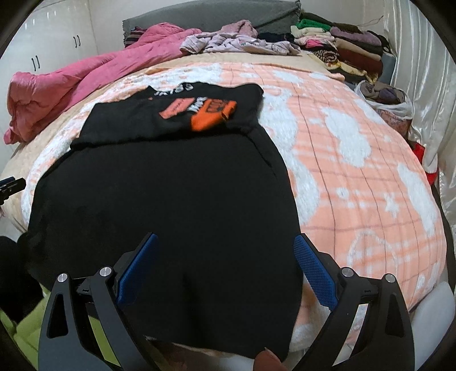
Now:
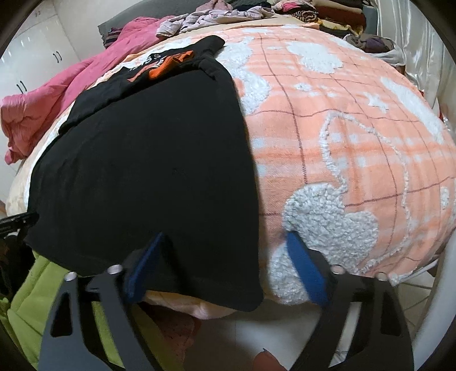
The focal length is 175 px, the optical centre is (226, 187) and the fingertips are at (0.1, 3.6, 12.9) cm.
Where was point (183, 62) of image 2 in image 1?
[229, 119]
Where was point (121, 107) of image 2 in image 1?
[155, 156]
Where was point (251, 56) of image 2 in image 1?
[298, 134]
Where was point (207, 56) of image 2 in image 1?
[256, 122]
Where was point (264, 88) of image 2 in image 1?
[314, 194]
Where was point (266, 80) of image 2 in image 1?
[315, 179]
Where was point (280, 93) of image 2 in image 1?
[327, 203]
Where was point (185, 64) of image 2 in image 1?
[232, 125]
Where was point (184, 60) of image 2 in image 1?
[229, 116]
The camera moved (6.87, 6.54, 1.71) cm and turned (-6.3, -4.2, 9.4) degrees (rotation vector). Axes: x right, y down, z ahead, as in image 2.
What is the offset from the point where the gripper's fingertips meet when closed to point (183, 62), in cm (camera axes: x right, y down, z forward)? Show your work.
Match in image 1: (229, 119)
Lens distortion: too large to triangulate
Depth ≈ 20.5 cm
Right of the camera ≈ -6.4 cm
Down from the camera ≈ -18.5 cm
Offset = (right, down, depth) − fingertips = (-6.4, -18.5, 20.5) − (0.1, 3.6, 12.9) = (-6.5, -22.1, 7.6) cm
Between the fingers? no
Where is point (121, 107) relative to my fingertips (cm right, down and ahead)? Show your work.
Match in image 1: (155, 156)
Lens distortion: too large to triangulate
Depth ≈ 19.2 cm
Right of the camera ≈ -14.6 cm
Down from the camera ≈ -11.0 cm
Offset = (right, down, depth) − fingertips = (-14.6, -11.0, 19.2) − (0.1, 3.6, 12.9) = (-14.7, -14.6, 6.3) cm
Between the fingers? no
